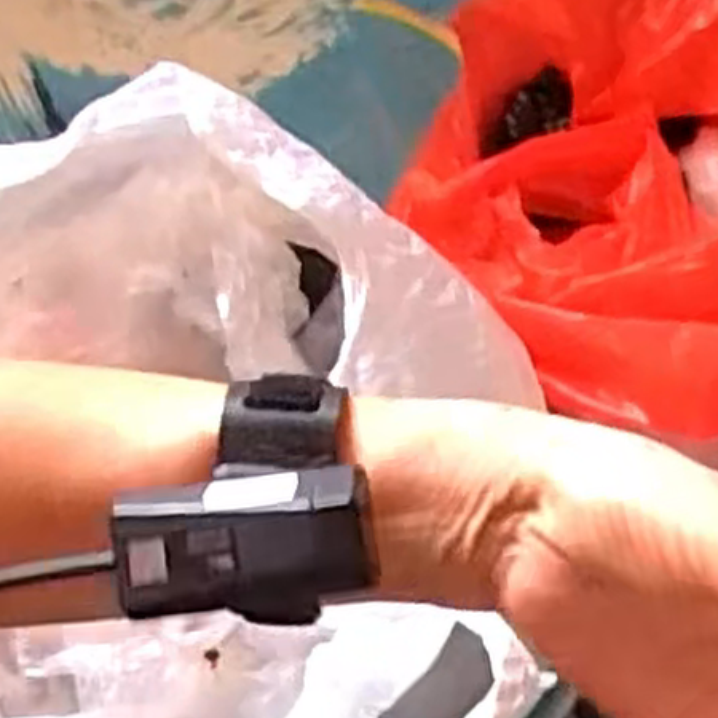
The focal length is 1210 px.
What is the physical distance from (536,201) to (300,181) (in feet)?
0.780

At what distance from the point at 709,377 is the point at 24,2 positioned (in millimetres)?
523

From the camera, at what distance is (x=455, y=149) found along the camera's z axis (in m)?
0.754

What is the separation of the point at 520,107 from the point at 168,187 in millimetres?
243

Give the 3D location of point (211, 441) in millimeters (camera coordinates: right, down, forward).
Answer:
(-44, 24, 358)

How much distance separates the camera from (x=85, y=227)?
1.993ft

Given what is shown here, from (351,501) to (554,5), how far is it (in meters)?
0.488

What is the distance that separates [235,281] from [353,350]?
0.082m

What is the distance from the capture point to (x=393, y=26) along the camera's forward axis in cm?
80.2

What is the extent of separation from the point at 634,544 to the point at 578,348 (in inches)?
10.74

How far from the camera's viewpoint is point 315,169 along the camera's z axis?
497mm

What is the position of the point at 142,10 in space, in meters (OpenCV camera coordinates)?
(-0.146, -0.235, 0.805)

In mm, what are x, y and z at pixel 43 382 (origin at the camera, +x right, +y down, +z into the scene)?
(-98, 7, 375)

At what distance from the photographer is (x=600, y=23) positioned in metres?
0.716

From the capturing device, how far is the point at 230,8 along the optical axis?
0.802 meters

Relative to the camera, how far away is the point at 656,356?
57.5 cm

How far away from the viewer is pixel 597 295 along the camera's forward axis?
0.607 metres

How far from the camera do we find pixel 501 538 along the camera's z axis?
34.7 cm
